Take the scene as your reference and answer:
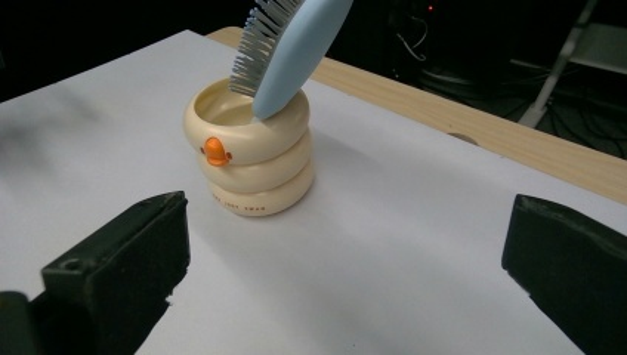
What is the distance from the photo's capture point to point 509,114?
4.798 ft

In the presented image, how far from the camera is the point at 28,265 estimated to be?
27.8cm

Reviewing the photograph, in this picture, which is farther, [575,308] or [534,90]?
[534,90]

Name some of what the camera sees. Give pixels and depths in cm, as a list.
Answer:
- cream ribbed cup (252, 151): 23.6 cm
- light blue hairbrush (286, 48): 16.2 cm

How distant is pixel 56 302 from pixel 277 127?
193 millimetres

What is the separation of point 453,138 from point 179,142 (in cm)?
31.5

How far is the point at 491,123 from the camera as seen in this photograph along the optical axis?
402mm

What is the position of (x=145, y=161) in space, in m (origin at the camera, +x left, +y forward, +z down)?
(0.189, 0.362, -0.018)

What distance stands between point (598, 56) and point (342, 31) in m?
1.001

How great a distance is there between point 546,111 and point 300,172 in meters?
1.601

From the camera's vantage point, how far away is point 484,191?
0.300 meters

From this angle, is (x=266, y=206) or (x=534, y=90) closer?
(x=266, y=206)

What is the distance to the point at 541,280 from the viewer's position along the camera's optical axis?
75mm

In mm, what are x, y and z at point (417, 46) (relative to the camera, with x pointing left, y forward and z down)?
(-506, 1550, -633)

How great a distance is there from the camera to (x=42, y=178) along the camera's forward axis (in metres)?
0.356

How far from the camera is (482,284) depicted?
0.239 meters

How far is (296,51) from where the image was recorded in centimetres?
16.4

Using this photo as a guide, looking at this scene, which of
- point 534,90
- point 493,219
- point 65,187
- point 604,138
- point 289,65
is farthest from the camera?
point 534,90
